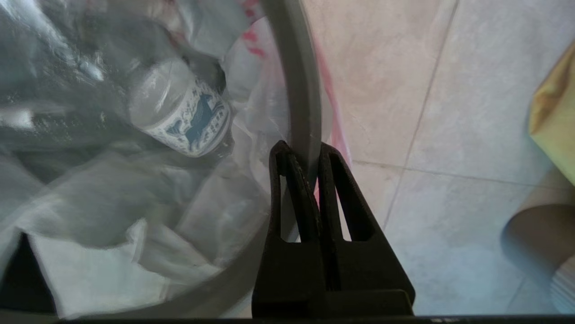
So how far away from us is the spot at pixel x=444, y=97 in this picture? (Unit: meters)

0.391 meters, roughly.

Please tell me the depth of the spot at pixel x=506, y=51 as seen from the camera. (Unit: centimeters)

Close to 37.2 centimeters.

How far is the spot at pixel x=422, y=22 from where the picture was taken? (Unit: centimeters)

Its depth is about 35.3 centimeters.

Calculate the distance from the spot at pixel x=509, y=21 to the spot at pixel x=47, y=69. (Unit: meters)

~0.498 meters

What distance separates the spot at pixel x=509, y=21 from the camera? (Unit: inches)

It's 14.1 inches away.

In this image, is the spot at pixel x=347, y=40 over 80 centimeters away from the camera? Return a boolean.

False

